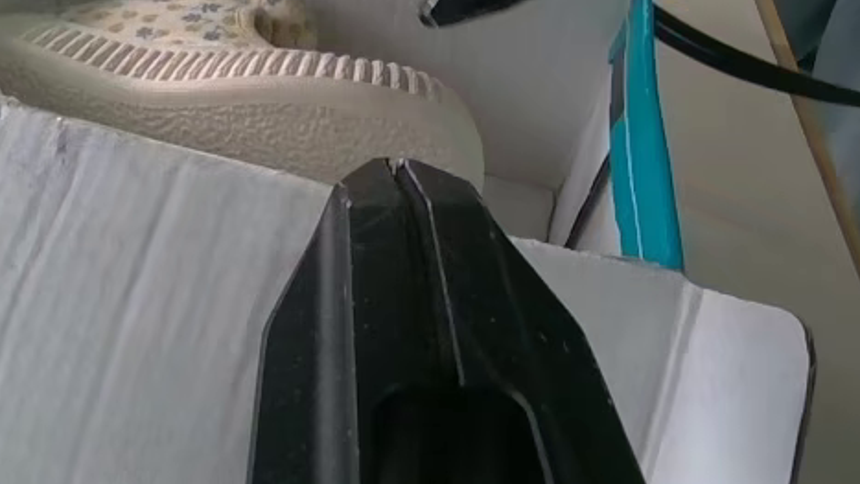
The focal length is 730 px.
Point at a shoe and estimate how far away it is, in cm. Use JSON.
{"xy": [201, 69], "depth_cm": 19.5}
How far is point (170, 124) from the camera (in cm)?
19.3
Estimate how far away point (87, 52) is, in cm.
20.7
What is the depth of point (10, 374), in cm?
11.6
